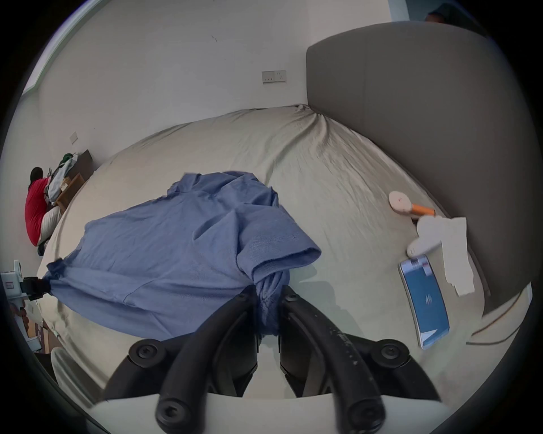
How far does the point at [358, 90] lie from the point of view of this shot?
440 mm.

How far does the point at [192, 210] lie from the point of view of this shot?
290 mm.

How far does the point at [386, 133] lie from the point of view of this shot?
398 mm.

